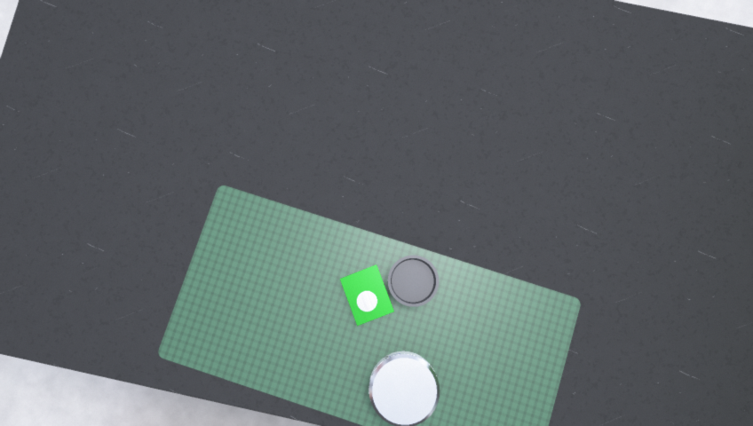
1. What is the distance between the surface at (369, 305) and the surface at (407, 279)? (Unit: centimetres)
6 centimetres
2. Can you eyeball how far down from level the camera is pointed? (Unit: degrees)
83 degrees
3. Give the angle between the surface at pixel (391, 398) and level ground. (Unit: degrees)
0 degrees
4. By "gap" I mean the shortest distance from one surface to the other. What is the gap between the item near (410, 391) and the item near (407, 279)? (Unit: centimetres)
6 centimetres
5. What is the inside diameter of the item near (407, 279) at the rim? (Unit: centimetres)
6 centimetres
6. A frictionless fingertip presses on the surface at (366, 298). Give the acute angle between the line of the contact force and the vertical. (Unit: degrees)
0 degrees
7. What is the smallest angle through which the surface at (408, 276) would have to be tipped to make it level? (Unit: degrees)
0 degrees
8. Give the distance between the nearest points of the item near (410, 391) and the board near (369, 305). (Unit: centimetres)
5 centimetres
